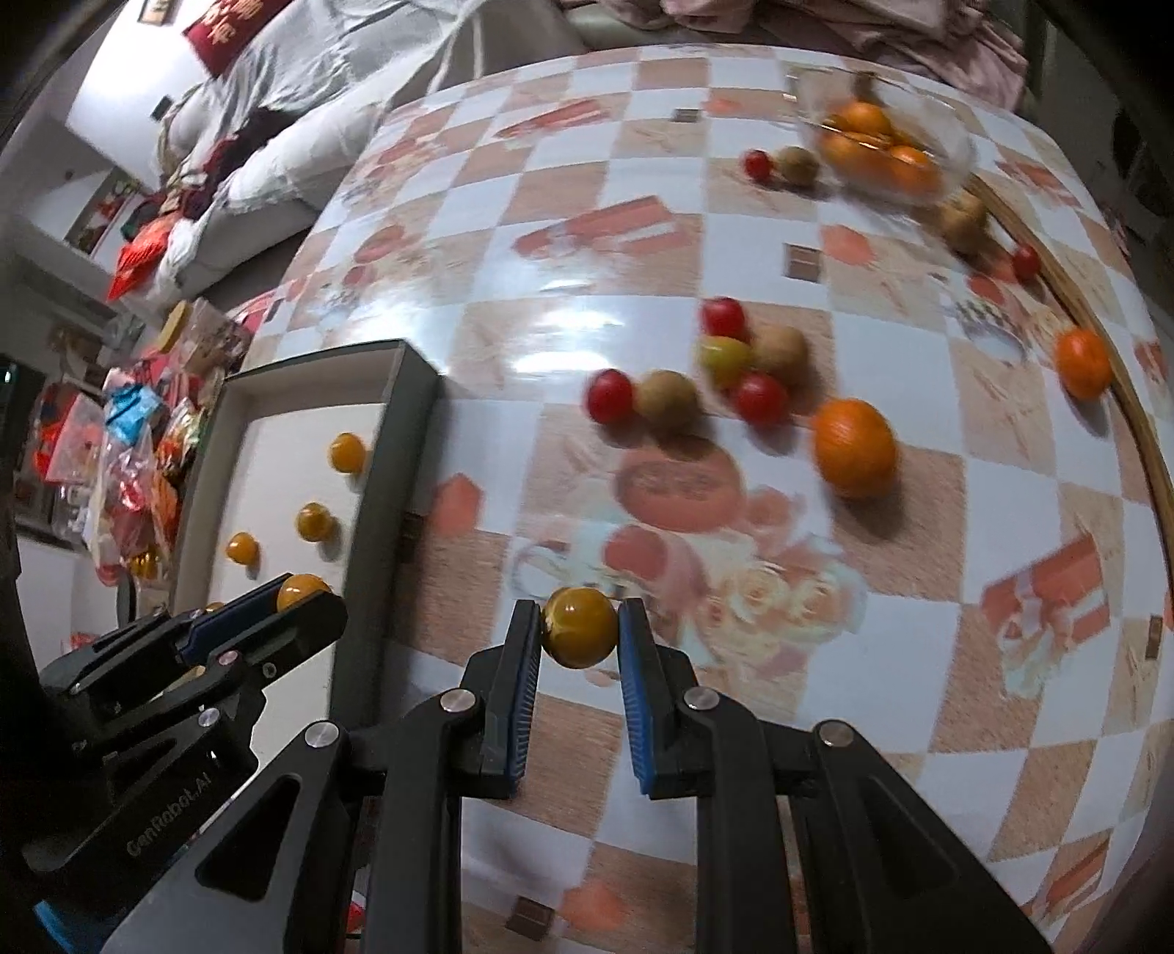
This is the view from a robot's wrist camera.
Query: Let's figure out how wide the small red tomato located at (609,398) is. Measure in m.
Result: Around 0.02 meters across.
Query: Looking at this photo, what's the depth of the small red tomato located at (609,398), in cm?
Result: Close to 18 centimeters.
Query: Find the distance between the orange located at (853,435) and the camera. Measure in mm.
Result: Roughly 135 millimeters from the viewpoint.
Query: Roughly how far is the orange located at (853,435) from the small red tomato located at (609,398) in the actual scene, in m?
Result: I get 0.10 meters.
